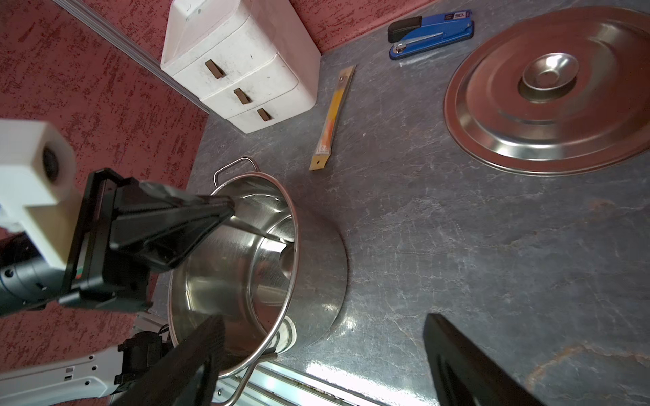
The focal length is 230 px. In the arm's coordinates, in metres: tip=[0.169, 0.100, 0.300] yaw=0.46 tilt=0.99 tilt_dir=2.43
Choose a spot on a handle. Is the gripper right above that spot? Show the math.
Handle: pixel (242, 384)
Spot straight below the gripper: (425, 315)
Offset right in the image ≈ -0.173 m
Offset up in the image ≈ -0.065 m
Image right, in the arm's axes = (cos(yaw), sin(yaw)) = (cos(0.46), sin(0.46)) = (0.896, 0.444)
Image up, in the arm's axes = (-sin(yaw), cos(yaw)) = (-0.444, 0.896)
Move = offset right * image right + offset up * image up = -0.173 * (0.896, 0.444) + (-0.065) * (-0.444, 0.896) = (-0.126, -0.135) m
New position = tip + move = (0.169, 0.100) + (-0.126, -0.135) = (0.043, -0.035) m
Distance to move = sqrt((-0.126)^2 + (-0.135)^2) = 0.185 m
Lined up (within 0.02 m)? 0.185 >= 0.02, so no
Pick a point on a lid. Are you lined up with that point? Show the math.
Lid: pixel (547, 99)
Spot straight below the gripper: (425, 315)
Offset right in the image ≈ 0.203 m
Offset up in the image ≈ 0.259 m
Image right, in the arm's axes = (cos(yaw), sin(yaw)) = (cos(0.46), sin(0.46)) = (0.896, 0.444)
Image up, in the arm's axes = (-sin(yaw), cos(yaw)) = (-0.444, 0.896)
Move = offset right * image right + offset up * image up = 0.203 * (0.896, 0.444) + 0.259 * (-0.444, 0.896) = (0.067, 0.322) m
New position = tip + move = (0.169, 0.100) + (0.067, 0.322) = (0.236, 0.422) m
Distance to move = sqrt(0.067^2 + 0.322^2) = 0.329 m
Lined up (within 0.02 m)? 0.329 >= 0.02, so no
